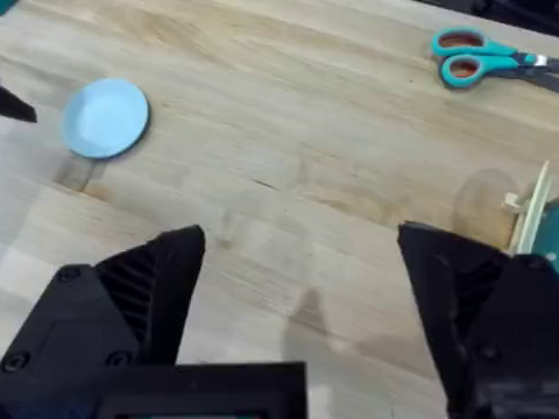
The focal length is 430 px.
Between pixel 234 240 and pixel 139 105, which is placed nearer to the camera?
pixel 234 240

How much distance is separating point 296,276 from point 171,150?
22.4 centimetres

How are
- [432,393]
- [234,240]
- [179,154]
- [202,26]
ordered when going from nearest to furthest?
[432,393]
[234,240]
[179,154]
[202,26]

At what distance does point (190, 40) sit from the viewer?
589mm

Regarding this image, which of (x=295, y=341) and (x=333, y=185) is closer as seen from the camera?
(x=295, y=341)

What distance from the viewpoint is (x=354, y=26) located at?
56.5 centimetres

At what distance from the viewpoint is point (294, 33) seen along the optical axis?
0.573m

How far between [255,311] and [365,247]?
0.141 metres

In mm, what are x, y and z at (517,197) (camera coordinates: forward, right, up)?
(461, 264, 14)

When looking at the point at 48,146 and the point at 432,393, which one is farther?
the point at 48,146

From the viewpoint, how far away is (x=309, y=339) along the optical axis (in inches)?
17.94

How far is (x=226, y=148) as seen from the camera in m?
0.534

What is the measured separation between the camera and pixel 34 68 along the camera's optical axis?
607mm

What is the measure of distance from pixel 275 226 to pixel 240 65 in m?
0.228

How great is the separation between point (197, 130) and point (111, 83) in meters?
0.141

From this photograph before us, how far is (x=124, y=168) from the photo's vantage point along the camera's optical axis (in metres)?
0.543

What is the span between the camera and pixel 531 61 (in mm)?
503

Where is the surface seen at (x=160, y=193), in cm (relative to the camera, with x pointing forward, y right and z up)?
(52.7, -14.5, 1.9)

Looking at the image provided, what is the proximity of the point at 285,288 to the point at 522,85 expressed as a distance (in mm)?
381

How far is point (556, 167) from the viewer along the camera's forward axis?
0.477m

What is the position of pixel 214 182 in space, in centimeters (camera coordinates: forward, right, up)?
(52.3, -7.8, 3.4)

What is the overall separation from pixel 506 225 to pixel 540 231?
3.5 cm

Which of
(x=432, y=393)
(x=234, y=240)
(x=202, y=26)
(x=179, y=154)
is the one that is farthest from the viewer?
(x=202, y=26)
